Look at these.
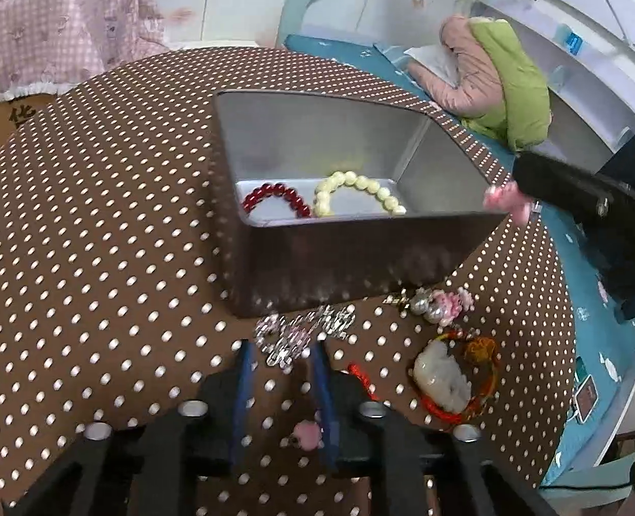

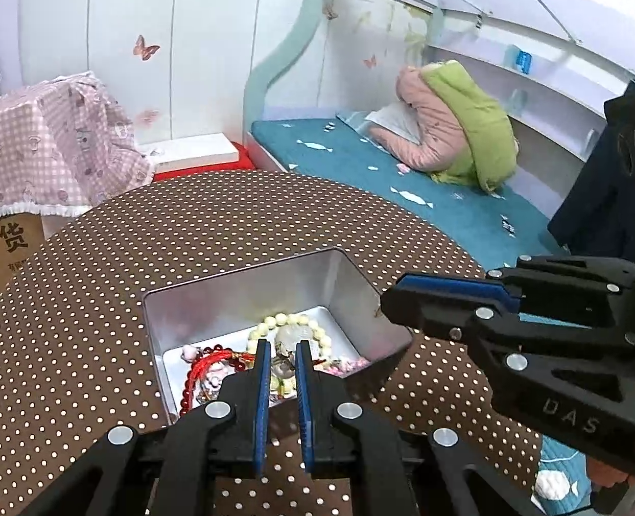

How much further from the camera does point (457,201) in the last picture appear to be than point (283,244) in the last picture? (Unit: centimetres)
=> 85.1
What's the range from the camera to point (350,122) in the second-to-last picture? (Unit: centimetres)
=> 18.3
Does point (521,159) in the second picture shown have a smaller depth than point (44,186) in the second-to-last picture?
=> nope
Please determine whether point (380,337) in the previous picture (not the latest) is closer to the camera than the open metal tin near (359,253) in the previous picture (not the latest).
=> nope
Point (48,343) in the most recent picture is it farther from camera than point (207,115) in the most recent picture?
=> nope
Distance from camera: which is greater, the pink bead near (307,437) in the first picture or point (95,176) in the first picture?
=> point (95,176) in the first picture
